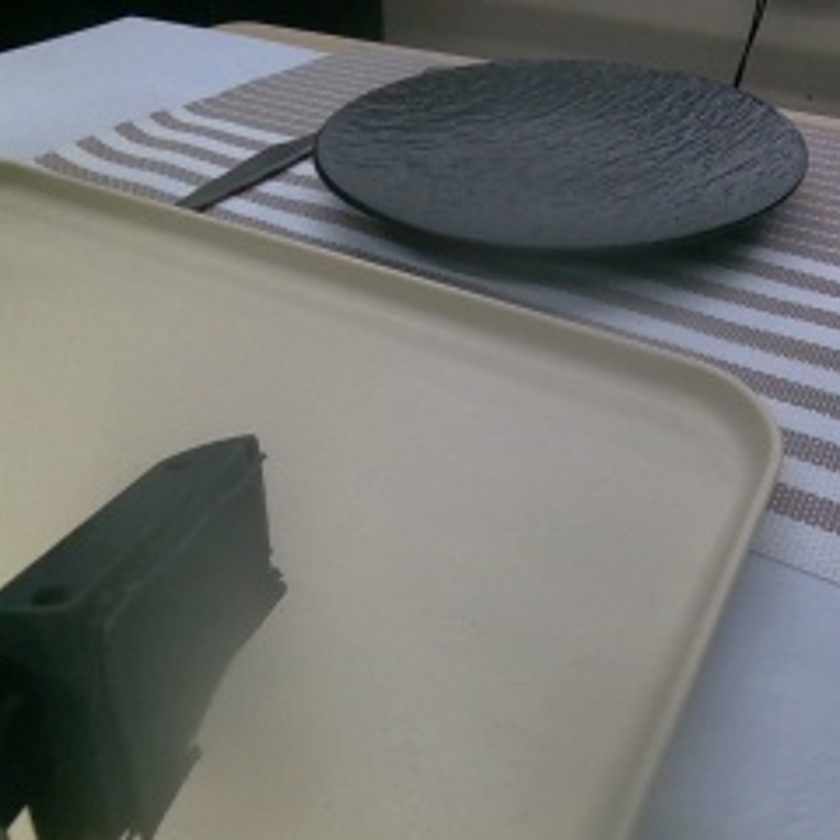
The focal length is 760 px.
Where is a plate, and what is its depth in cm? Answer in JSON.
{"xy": [565, 148], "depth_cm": 34.9}
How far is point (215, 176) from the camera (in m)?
0.347
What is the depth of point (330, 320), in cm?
25.2
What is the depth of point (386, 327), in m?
0.248
